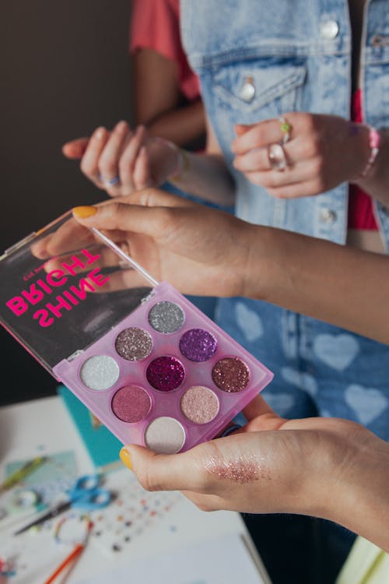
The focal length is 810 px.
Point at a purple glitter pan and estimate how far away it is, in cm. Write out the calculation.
Position in the image: (198, 345)
Edges: (180, 342), (216, 348)
Size in pixels = √((216 - 180)² + (348 - 342)²) = 36 px
True size ≈ 3.0 cm
Distance = focal length × true size / size in pixels = 810 × 3.0 / 36 = 67.5 cm
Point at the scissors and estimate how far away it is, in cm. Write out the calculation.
Position in the image: (78, 499)
Edges: (14, 533), (106, 489)
Size in pixels = √((106 - 14)² + (533 - 489)²) = 102 px
True size ≈ 10.4 cm
Distance = focal length × true size / size in pixels = 810 × 10.4 / 102 = 82.6 cm
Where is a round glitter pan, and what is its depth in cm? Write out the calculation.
Position in the image: (131, 403)
Edges: (111, 404), (150, 403)
Size in pixels = √((150 - 111)² + (404 - 403)²) = 39 px
True size ≈ 3.0 cm
Distance = focal length × true size / size in pixels = 810 × 3.0 / 39 = 62.3 cm
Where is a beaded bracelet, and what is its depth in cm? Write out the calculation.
Position in the image: (373, 150)
Edges: (365, 177), (375, 128)
Size in pixels = √((375 - 365)² + (177 - 128)²) = 50 px
True size ≈ 4.5 cm
Distance = focal length × true size / size in pixels = 810 × 4.5 / 50 = 72.9 cm
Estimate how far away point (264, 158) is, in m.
0.702
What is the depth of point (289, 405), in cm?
85.7
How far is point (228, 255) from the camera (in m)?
0.697
